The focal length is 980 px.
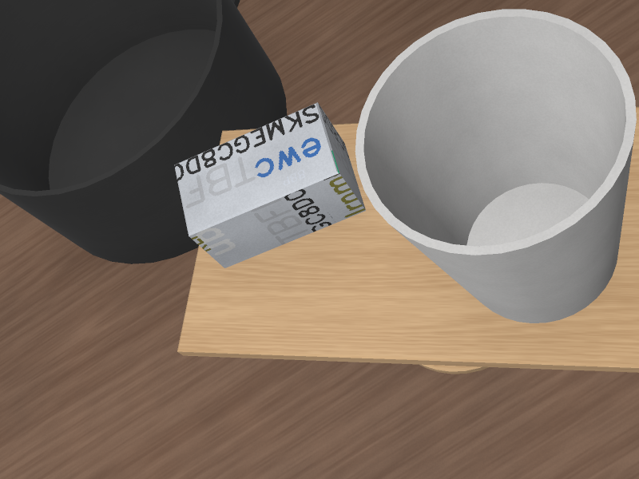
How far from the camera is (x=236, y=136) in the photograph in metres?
0.48

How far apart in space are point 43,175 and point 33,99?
0.05 metres

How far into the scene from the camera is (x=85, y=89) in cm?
64.4

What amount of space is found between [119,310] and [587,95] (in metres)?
0.32

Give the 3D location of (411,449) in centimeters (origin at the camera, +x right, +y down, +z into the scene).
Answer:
(4.4, 10.1, 47.3)

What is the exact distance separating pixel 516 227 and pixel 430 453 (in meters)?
0.13

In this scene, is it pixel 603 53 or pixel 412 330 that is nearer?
pixel 603 53

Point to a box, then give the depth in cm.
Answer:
[268, 187], 41.8 cm

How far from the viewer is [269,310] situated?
1.435ft

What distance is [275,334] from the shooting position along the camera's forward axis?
432 mm

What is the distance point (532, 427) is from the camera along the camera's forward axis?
45.8cm

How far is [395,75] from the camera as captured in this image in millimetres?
343

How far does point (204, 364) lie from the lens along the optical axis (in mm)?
533

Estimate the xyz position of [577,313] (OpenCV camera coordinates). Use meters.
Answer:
(0.102, 0.029, 0.389)

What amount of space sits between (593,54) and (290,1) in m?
0.33

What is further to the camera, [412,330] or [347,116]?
[347,116]

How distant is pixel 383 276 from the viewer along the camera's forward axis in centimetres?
42.5

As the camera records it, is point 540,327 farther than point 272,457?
No
